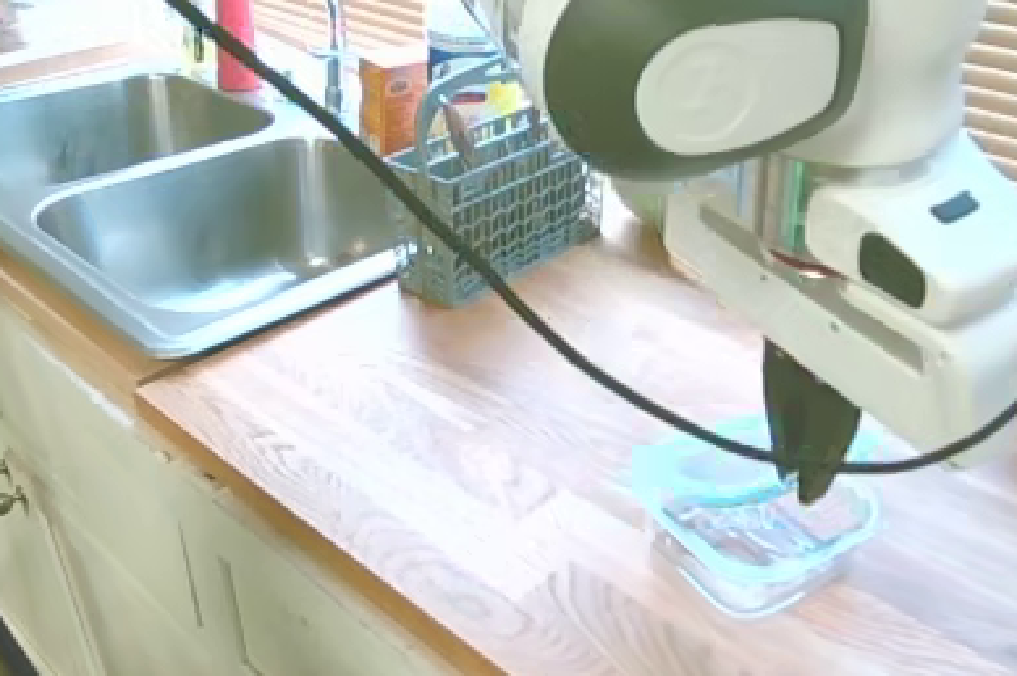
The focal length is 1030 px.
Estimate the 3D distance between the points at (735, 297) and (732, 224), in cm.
3.9
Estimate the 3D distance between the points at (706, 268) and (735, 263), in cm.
2.6
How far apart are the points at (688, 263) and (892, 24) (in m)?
0.21
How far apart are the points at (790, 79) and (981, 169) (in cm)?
11.8
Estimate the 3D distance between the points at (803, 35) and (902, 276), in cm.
10.8
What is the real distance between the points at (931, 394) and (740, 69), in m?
0.17
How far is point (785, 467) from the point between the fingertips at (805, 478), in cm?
1.6
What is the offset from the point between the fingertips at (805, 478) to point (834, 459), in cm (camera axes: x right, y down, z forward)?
0.9, -1.3, -2.3
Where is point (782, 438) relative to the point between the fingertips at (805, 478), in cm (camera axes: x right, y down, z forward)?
-1.6, -2.3, -1.5
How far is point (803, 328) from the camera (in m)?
0.47
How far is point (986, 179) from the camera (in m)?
0.40
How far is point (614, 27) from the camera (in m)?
0.32
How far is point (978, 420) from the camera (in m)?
0.40
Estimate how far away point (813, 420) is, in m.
0.51
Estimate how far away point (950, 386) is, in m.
0.40
